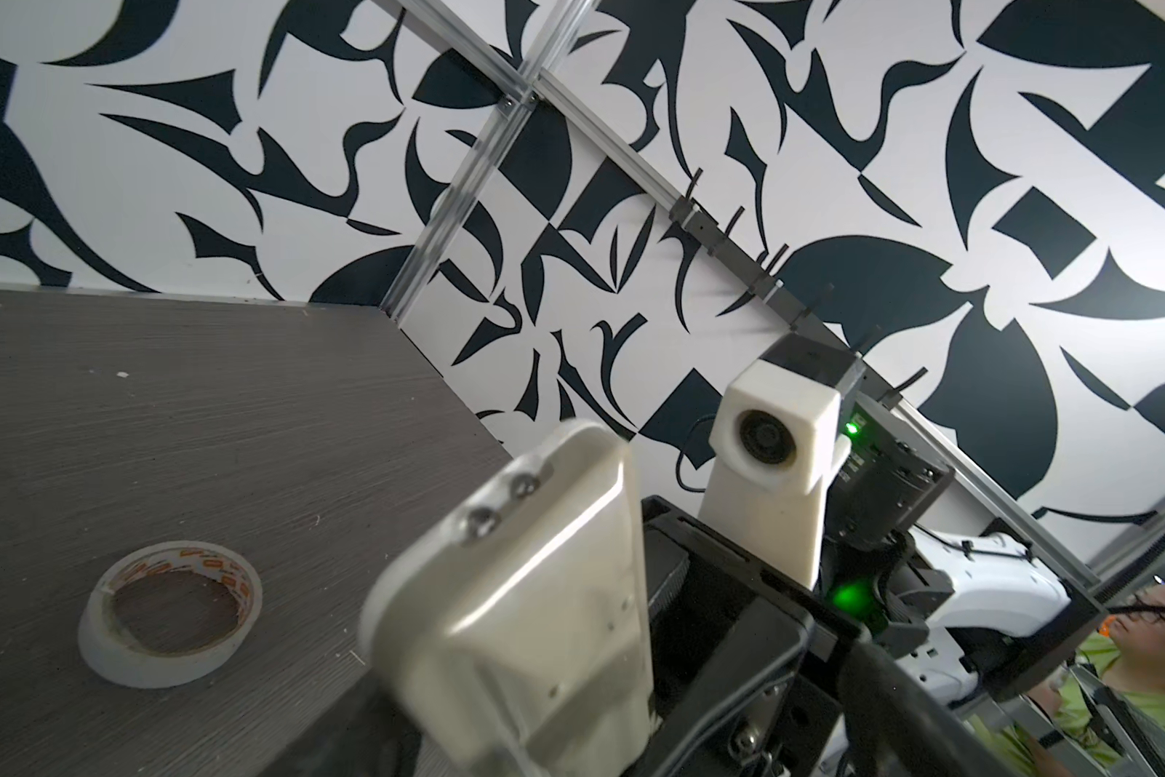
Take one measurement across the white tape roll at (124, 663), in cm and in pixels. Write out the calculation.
Real span ≈ 9.4 cm
Edges: (170, 542), (170, 686)
Apparent span = 686 - 542 = 144 px
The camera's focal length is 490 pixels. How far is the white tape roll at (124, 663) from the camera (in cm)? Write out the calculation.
Depth = focal length * real span / apparent span = 490 * 9.4 / 144 = 32.0 cm
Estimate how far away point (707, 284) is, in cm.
73.0
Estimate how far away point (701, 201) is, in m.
0.721
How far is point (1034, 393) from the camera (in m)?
0.616
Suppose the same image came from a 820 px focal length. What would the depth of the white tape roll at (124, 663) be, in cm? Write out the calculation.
Depth = focal length * real span / apparent span = 820 * 9.4 / 144 = 53.5 cm
